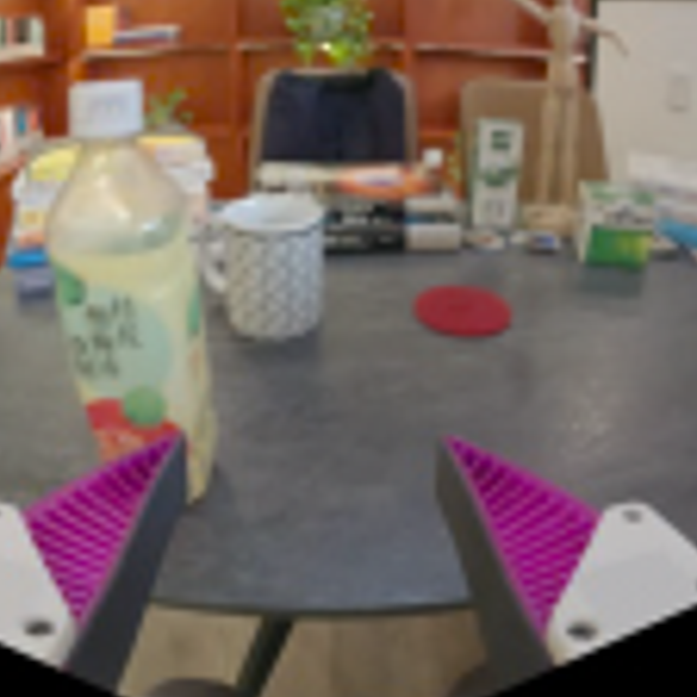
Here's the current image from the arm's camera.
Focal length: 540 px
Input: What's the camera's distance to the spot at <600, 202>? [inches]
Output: 20.7 inches
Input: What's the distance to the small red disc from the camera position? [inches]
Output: 18.6 inches
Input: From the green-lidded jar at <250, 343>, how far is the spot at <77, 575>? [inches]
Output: I don't see any green-lidded jar in this image.
